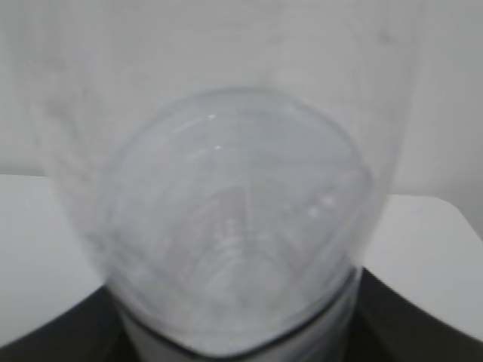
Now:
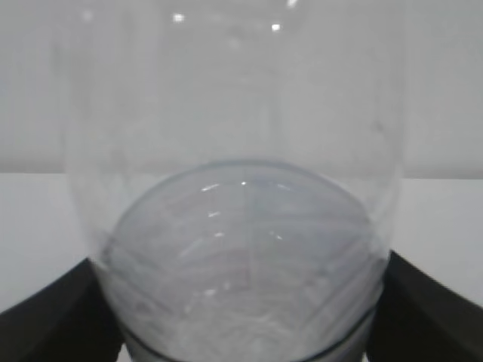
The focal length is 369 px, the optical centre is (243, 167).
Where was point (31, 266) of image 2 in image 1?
[82, 238]
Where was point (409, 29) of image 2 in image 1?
[330, 99]
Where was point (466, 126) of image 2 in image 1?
[369, 160]
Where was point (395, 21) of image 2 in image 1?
[321, 94]
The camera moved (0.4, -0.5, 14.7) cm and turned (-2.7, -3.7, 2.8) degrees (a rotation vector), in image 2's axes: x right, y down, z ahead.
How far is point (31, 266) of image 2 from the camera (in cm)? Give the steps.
In image 1: (82, 238)
Lens distortion: small
Without the rotation = (82, 238) rotated by (2.7, 3.7, -2.8) degrees = (114, 226)
Shift in x = 114 - 31 = 83 px
Pixels from centre = 114 - 243 = -129 px
Depth = (focal length * move right - pixels from centre * move ahead) / shift = (369 * 0.4 - (-129) * 14.7) / 83 = (147.6 - (-1896.3)) / 83 = 2043.9 / 83 = 24.6 cm
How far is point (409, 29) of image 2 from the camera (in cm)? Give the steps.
In image 1: (330, 99)
Lens distortion: small
Without the rotation = (330, 99) rotated by (2.7, 3.7, -2.8) degrees = (353, 75)
Shift in x = 353 - 409 = -56 px
Pixels from centre = 353 - 243 = 110 px
Depth = (focal length * move right - pixels from centre * move ahead) / shift = (369 * 0.4 - 110 * 14.7) / (-56) = (147.6 - 1617) / (-56) = -1469.4 / (-56) = 26.2 cm
